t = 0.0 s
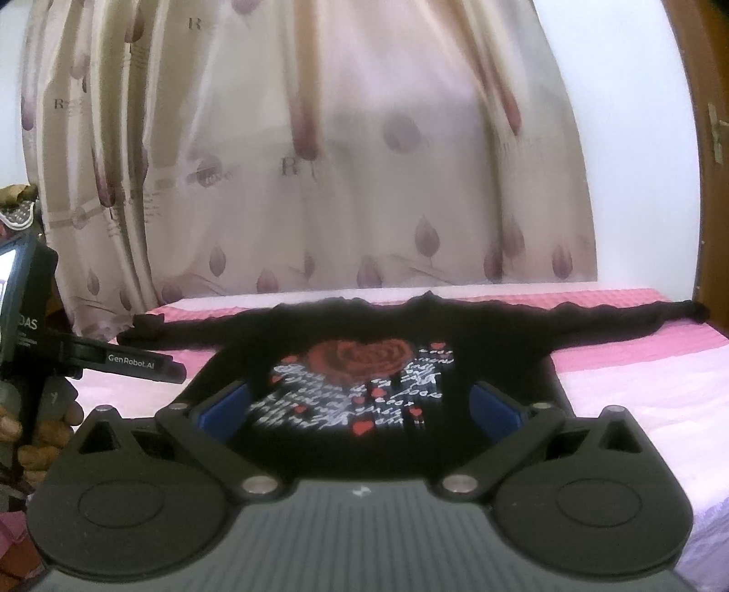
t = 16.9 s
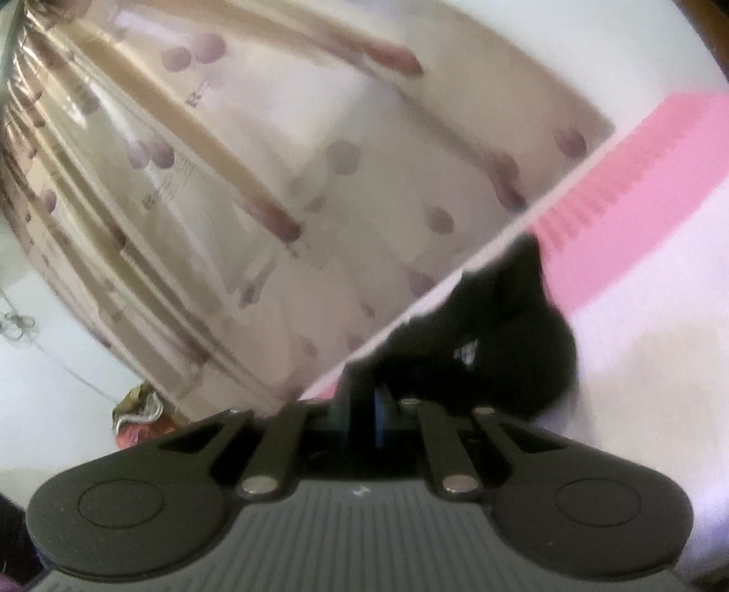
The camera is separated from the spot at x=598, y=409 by 19 centimeters.
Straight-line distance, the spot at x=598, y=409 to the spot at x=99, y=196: 127 centimeters.
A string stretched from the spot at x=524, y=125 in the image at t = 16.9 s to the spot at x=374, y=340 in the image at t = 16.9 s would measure 58 centimeters.
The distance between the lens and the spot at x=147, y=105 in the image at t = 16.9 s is 62 centimeters.
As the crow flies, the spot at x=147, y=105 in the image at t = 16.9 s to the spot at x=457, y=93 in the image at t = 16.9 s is 72 centimeters.
